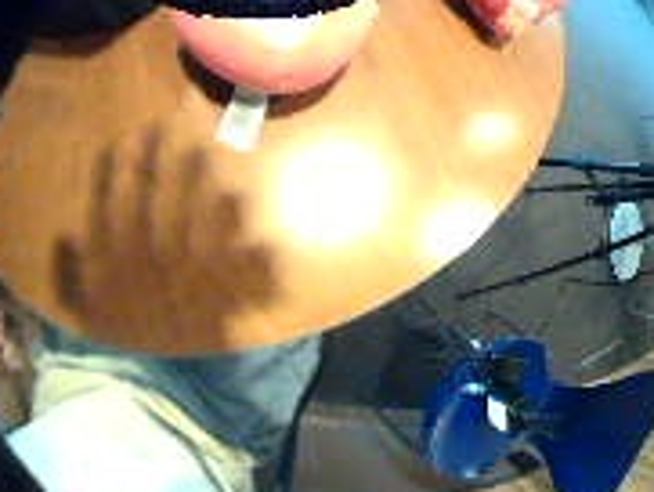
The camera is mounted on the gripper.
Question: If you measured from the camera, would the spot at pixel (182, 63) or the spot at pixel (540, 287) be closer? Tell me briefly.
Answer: Closer: the spot at pixel (182, 63)

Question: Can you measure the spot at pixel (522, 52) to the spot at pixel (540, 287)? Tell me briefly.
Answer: The distance is about 1.272m.

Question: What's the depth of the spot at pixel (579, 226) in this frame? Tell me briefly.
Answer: It's 1.049m away.

